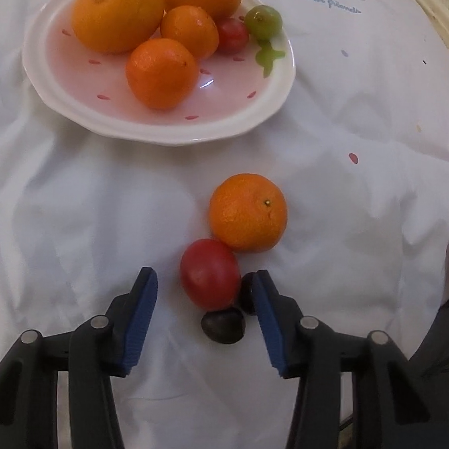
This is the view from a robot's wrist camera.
Suppose the image is cut down the middle and the two halves trade places. Would the part of the pink plate at pixel (83,84) then sit in the left-hand half?
no
Where should a highlight box go to cover the pink plate at pixel (83,84), left or right?
left
